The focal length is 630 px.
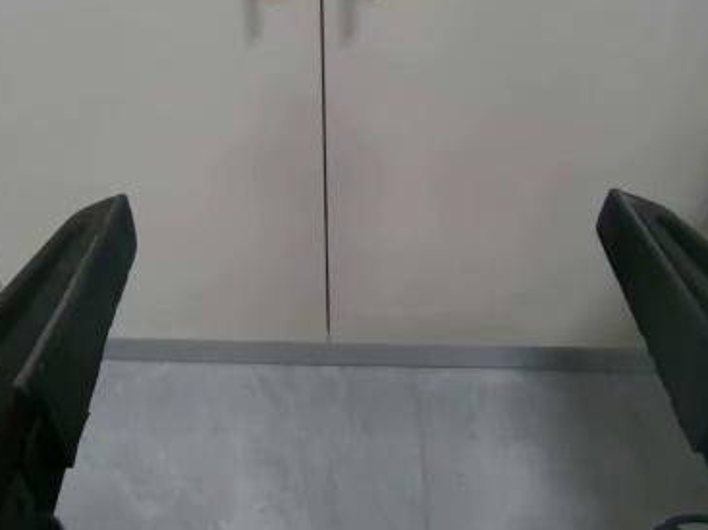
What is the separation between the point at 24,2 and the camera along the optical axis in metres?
0.520

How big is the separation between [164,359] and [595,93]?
66.3 centimetres

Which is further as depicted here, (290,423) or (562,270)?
(290,423)

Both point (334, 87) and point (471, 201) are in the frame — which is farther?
point (471, 201)

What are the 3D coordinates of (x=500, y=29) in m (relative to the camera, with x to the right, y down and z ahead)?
(0.128, -0.204, 0.539)

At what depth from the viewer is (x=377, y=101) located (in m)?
0.586

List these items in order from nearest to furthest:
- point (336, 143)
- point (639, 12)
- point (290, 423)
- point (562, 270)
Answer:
1. point (639, 12)
2. point (336, 143)
3. point (562, 270)
4. point (290, 423)

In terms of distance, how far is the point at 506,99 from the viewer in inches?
23.08

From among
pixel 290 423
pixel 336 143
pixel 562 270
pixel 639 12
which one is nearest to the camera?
pixel 639 12

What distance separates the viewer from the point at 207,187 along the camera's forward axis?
654 millimetres

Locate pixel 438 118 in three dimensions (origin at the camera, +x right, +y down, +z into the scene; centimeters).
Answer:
(8.2, -14.1, 59.9)

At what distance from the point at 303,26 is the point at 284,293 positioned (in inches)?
13.10

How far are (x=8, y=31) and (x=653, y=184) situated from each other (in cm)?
63.6

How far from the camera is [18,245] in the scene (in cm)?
70.4

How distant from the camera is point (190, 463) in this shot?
809 millimetres

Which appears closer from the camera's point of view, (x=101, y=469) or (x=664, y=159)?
(x=664, y=159)

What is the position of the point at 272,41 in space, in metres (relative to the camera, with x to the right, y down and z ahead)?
(-0.070, -0.198, 0.546)

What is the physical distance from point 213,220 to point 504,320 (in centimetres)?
37.6

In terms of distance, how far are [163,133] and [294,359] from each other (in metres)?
0.409

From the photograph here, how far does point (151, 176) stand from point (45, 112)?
0.384 ft

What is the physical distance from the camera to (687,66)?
564 millimetres

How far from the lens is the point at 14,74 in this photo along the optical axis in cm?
56.4

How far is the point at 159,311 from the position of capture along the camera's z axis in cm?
78.1
